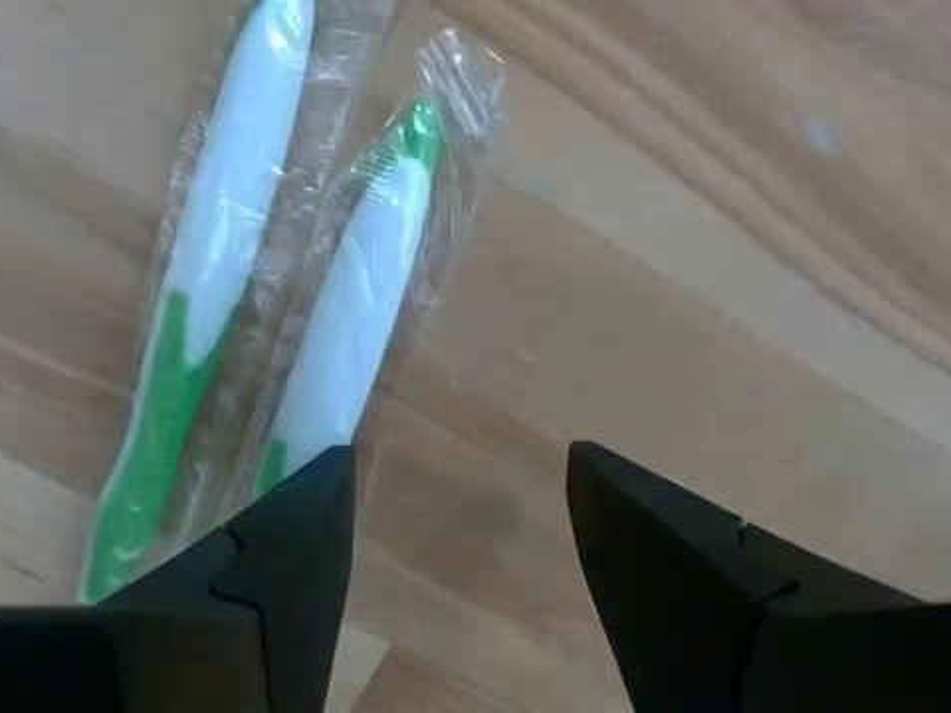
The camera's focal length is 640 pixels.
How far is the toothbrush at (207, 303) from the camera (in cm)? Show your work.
Physical span: about 1.2 cm
Endpoints: (161, 289), (233, 311)
Apparent span = sqrt((233 - 161)^2 + (311 - 289)^2) = 75 px
Distance from the camera = focal length * physical span / apparent span = 640 * 1.2 / 75 = 10.2 cm
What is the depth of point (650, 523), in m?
0.076
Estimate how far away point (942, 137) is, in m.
0.110
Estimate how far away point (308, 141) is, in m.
0.107
